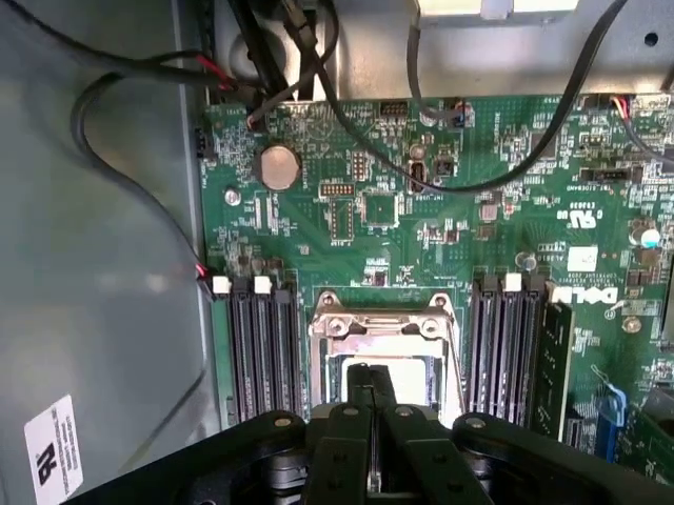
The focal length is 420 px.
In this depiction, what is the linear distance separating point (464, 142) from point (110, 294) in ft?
0.524

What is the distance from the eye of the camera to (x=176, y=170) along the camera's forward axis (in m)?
0.187

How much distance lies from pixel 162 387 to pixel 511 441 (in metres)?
0.141

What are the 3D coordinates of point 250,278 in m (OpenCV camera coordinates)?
(-0.044, 0.011, 0.213)

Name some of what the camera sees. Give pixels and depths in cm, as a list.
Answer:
- coin battery [279, 167]: 19.6 cm

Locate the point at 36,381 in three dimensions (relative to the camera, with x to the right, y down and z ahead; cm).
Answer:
(-8.0, 3.3, 10.9)

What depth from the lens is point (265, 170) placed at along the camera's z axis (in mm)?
197

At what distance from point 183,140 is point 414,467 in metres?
0.172

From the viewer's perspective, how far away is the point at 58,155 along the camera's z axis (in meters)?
0.116

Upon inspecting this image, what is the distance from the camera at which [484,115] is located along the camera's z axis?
7.39 inches

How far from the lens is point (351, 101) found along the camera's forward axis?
0.193 meters

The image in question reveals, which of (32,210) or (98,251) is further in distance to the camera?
(98,251)

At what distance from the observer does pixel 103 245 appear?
0.137m

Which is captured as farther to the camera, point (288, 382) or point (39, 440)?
point (288, 382)

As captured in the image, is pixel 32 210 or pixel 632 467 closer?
pixel 32 210

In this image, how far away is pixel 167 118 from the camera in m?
0.177

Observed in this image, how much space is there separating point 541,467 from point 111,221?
0.143 meters

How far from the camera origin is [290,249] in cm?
21.0
